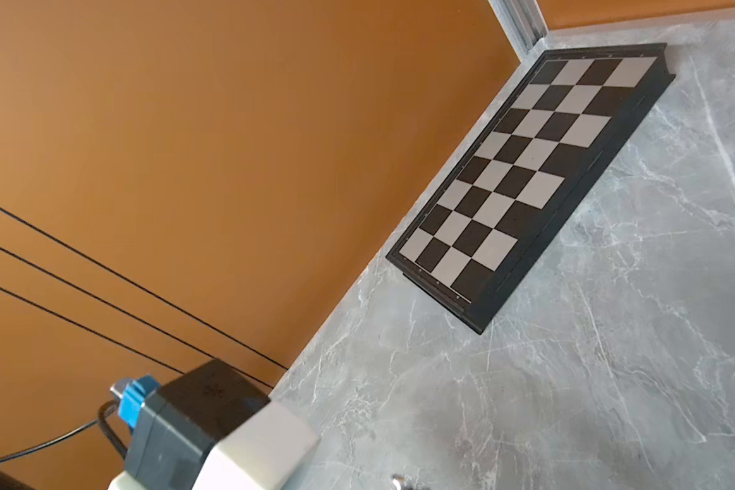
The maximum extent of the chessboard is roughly 316 mm.
